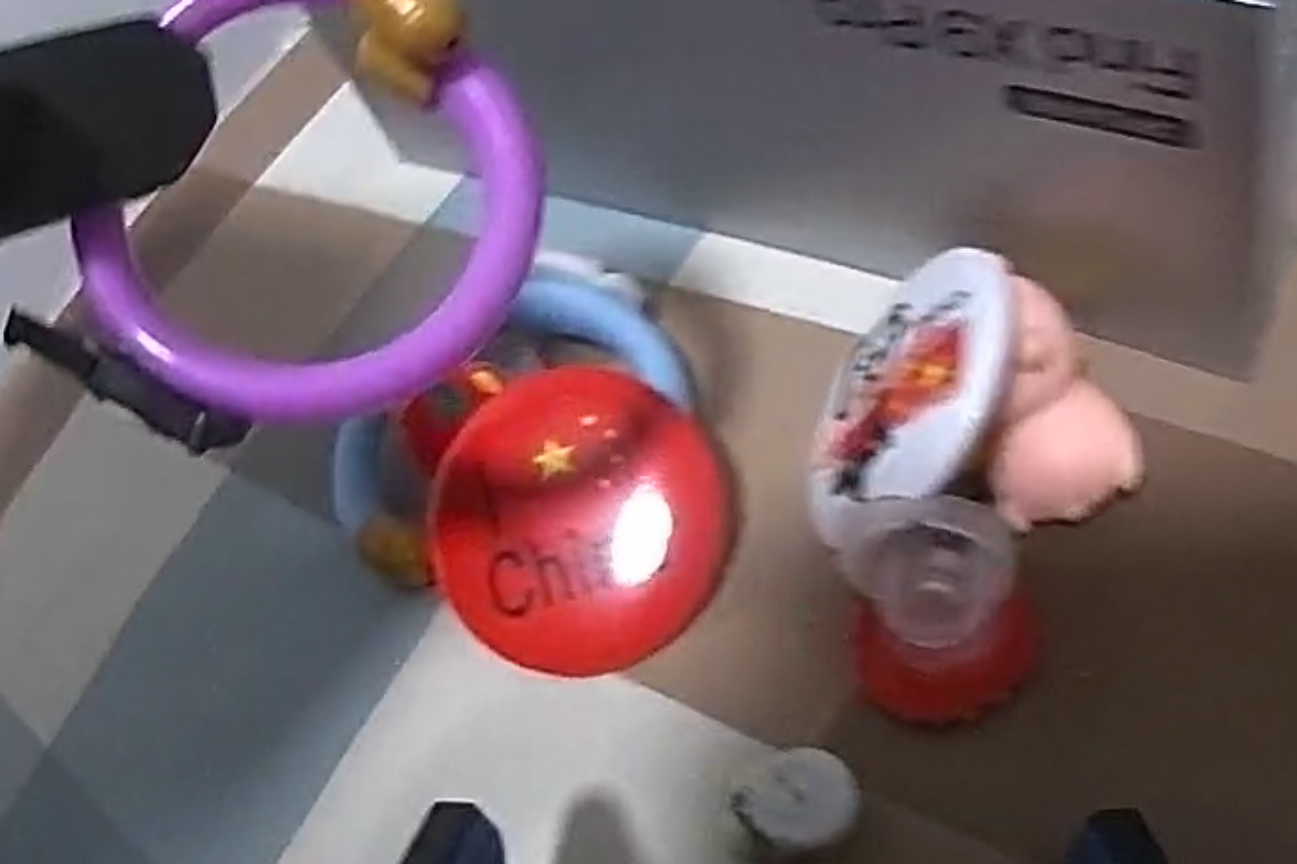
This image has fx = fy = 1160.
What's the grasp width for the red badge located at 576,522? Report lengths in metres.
0.042
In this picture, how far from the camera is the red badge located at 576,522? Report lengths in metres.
0.151
